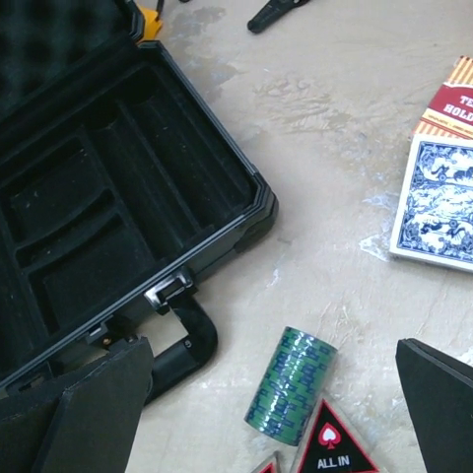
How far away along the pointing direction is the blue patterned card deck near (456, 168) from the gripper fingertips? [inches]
6.7 in
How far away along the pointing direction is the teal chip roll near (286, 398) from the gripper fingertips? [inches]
2.0 in
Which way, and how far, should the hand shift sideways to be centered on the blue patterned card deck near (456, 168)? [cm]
12.8 cm right
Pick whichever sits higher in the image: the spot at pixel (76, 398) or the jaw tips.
the jaw tips
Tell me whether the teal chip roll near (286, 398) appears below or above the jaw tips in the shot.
below
